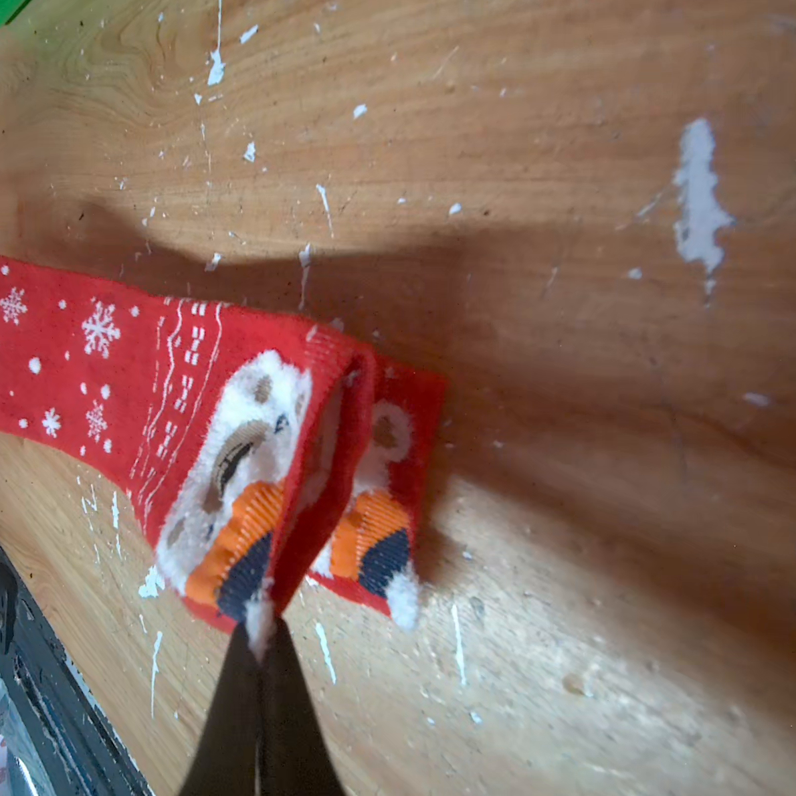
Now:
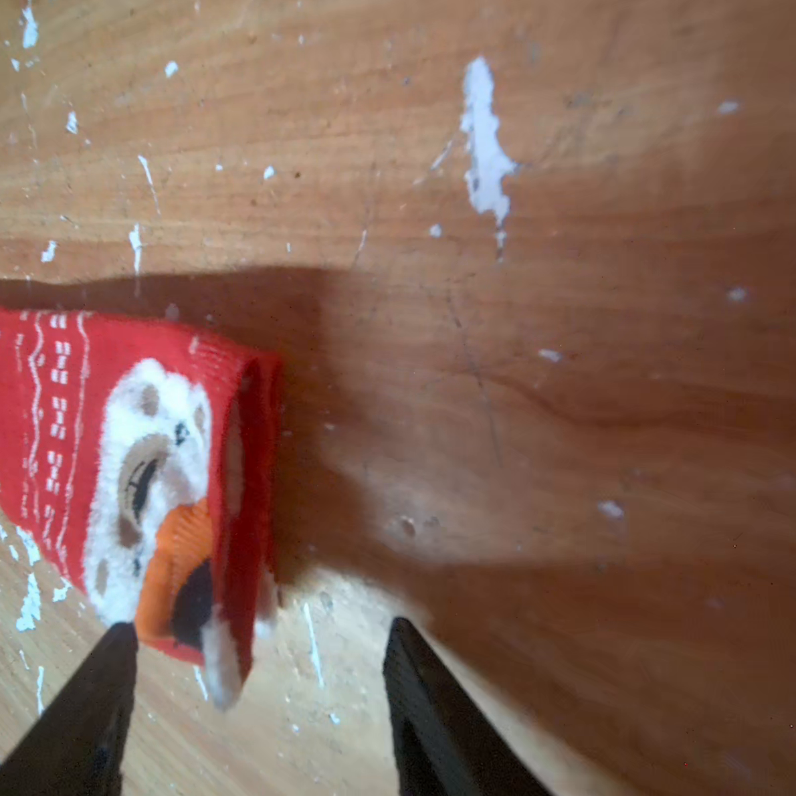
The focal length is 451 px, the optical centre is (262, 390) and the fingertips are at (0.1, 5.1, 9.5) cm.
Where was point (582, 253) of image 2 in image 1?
out of view
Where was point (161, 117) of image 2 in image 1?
[345, 152]
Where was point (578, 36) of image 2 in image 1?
out of view
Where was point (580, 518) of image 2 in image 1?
[779, 557]
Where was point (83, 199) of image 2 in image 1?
[254, 219]
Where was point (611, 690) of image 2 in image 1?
out of view
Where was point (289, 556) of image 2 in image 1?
[439, 560]
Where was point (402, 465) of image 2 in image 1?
[576, 487]
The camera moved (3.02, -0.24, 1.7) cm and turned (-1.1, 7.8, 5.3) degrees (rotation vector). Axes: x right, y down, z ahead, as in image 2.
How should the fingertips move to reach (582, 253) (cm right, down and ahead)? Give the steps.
In image 1: out of view, so can't triangulate
Depth by eye ≈ 7.8 cm
Right of the camera ≈ 5.6 cm
Down from the camera ≈ -2.2 cm
Offset = (right, down, depth) - fingertips = (5.6, -2.2, 7.8) - (0.1, 5.1, 9.5) = (5.5, -7.3, -1.7) cm
Between the fingers? no
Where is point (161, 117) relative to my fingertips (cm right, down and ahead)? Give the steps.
In image 1: (345, 152)
Lens distortion: small
Without the rotation = (345, 152) rotated by (1.1, -7.8, -5.3) degrees = (261, 140)
Parallax in x = 261 - 161 = 100 px
Pixels from centre = 261 - 262 = -1 px
Depth = (focal length × move right - pixels from centre × move ahead) / parallax = (451 × 3.02 - (-1) × 1.7) / 100 = (1362.02 - (-1.7)) / 100 = 1363.72 / 100 = 13.6 cm
Right of the camera ≈ -3.0 cm
Down from the camera ≈ -7.7 cm
Offset = (right, down, depth) - fingertips = (-3.0, -7.7, 13.6) - (0.1, 5.1, 9.5) = (-3.1, -12.8, 4.1) cm
Between the fingers? no
